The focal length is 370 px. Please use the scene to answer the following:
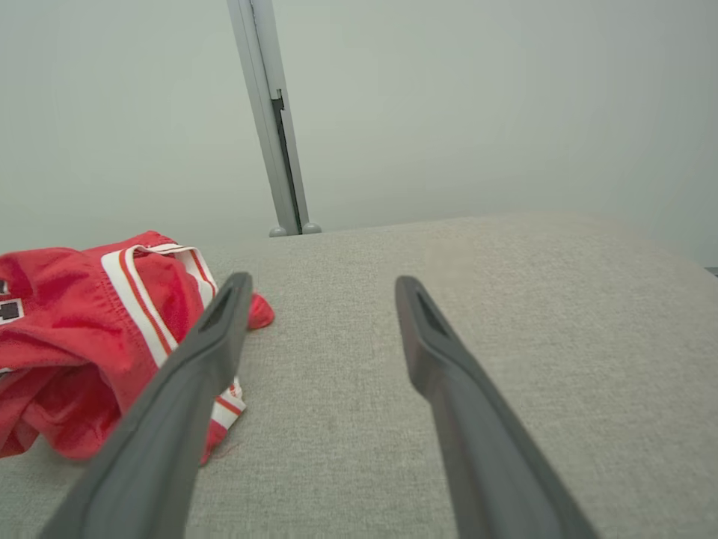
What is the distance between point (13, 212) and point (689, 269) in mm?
1109

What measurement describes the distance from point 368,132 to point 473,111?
18.2 cm

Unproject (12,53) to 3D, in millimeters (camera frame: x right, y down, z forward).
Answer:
(-599, -375, 555)

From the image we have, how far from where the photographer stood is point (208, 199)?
0.714m

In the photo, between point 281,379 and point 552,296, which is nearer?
point 281,379

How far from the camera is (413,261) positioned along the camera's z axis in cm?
36.5

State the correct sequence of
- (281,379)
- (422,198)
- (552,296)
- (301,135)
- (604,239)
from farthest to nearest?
(422,198), (301,135), (604,239), (552,296), (281,379)

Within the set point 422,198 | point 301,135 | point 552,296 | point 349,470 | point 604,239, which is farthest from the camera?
point 422,198

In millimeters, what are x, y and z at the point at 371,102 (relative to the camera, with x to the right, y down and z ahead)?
(20, -287, 629)

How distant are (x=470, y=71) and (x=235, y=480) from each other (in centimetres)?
65.0

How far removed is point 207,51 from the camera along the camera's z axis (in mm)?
576

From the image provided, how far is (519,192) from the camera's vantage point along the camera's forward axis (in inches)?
28.30

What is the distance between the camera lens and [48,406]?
0.585 feet

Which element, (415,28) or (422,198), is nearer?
(415,28)

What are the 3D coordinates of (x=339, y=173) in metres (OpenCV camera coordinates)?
(-0.038, -0.184, 0.697)

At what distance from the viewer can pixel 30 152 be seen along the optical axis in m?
0.647

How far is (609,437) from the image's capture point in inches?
8.11

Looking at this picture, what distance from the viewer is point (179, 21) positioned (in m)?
0.551

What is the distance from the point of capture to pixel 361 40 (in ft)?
1.899

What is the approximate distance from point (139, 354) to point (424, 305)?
0.505 ft

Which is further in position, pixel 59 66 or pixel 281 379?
pixel 59 66

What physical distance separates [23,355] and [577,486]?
273mm

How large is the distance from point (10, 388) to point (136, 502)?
0.184 metres
